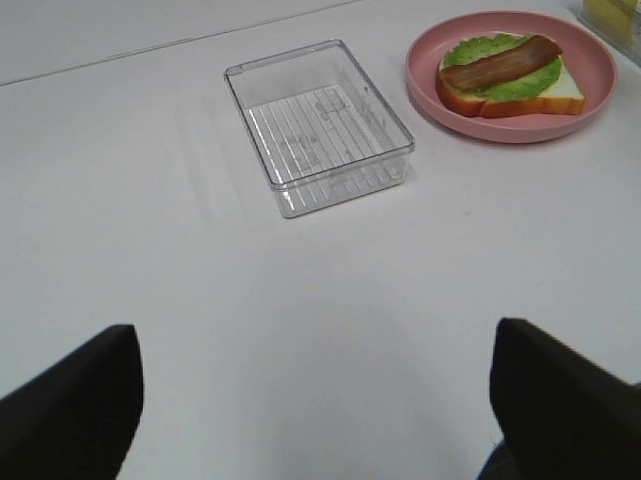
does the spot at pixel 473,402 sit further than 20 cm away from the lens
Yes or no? yes
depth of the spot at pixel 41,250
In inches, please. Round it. Looks like 18 in.
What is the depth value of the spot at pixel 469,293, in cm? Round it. About 41 cm.
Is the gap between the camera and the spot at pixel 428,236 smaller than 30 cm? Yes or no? no
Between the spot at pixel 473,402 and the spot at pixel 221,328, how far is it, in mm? My estimate is 189 mm.
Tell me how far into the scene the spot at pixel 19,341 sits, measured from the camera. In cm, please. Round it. 41 cm.
